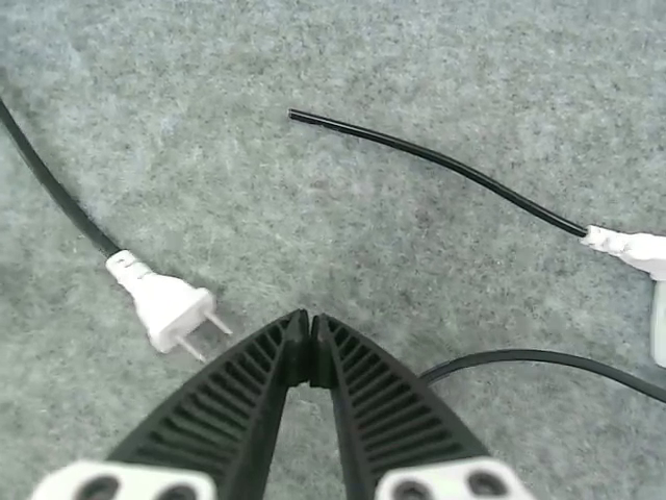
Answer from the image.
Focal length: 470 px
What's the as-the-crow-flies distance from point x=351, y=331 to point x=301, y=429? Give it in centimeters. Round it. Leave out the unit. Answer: 6
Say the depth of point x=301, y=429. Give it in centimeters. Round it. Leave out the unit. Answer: 17
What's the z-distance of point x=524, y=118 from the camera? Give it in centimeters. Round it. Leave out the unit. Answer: 21
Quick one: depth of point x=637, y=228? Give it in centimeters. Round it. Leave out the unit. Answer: 20
